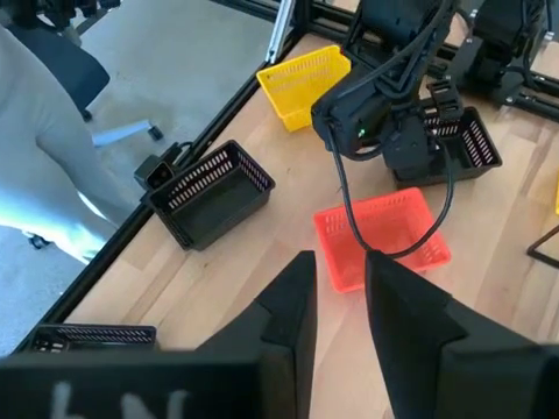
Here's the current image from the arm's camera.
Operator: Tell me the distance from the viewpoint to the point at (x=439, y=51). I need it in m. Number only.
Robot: 0.68
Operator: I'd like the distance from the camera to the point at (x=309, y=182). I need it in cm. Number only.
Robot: 60
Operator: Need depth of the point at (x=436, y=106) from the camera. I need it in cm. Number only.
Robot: 49
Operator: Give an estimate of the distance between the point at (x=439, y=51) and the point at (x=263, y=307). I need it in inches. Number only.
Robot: 30
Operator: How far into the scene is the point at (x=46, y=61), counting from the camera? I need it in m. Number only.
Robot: 1.24
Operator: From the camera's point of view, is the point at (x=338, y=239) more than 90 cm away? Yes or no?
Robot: no
